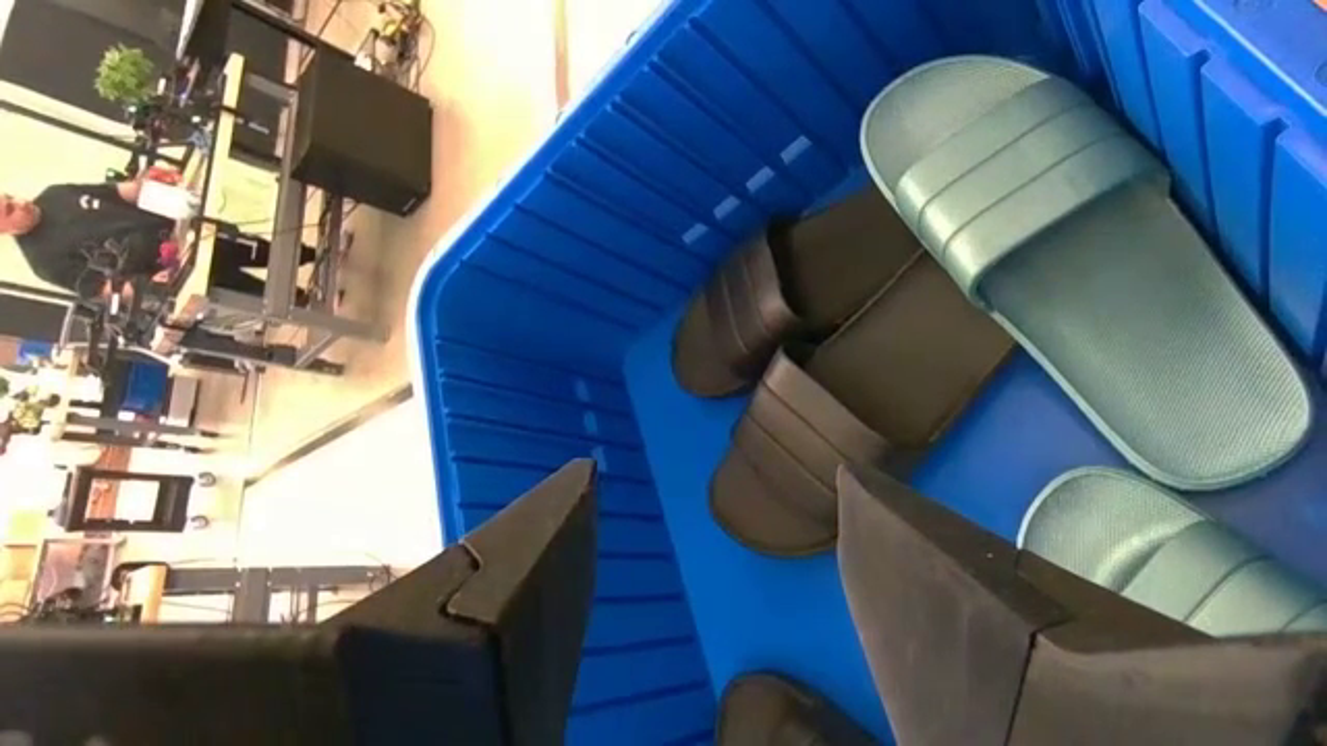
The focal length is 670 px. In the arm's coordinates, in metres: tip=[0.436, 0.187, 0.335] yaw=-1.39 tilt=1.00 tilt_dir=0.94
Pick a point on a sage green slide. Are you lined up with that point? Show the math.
Sage green slide: at (1021, 183)
Going straight down, the gripper lands at: (1165, 555)
Gap right in the image ≈ -0.014 m
Gap up in the image ≈ 0.172 m
Image right, in the arm's axes = (cos(yaw), sin(yaw)) = (cos(-1.39), sin(-1.39)) = (0.180, -0.984)
Image up, in the arm's axes = (-sin(yaw), cos(yaw)) = (0.984, 0.180)
Move = gap right * image right + gap up * image up = -0.014 * (0.180, -0.984) + 0.172 * (0.984, 0.180) = (0.167, 0.045) m
Goal = tip + move = (0.436, 0.187) + (0.167, 0.045) = (0.603, 0.232) m
Length of the move = sqrt(0.167^2 + 0.045^2) = 0.173 m
Lined up (within 0.02 m)? 0.173 >= 0.02, so no
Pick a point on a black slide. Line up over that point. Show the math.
Black slide: at (799, 278)
Going straight down, the gripper lands at: (1165, 555)
Gap right in the image ≈ -0.178 m
Gap up in the image ≈ 0.196 m
Image right, in the arm's axes = (cos(yaw), sin(yaw)) = (cos(-1.39), sin(-1.39)) = (0.180, -0.984)
Image up, in the arm's axes = (-sin(yaw), cos(yaw)) = (0.984, 0.180)
Move = gap right * image right + gap up * image up = -0.178 * (0.180, -0.984) + 0.196 * (0.984, 0.180) = (0.161, 0.210) m
Goal = tip + move = (0.436, 0.187) + (0.161, 0.210) = (0.597, 0.397) m
Length of the move = sqrt(0.161^2 + 0.210^2) = 0.265 m
Lined up before moving (within 0.02 m)? 0.265 >= 0.02, so no
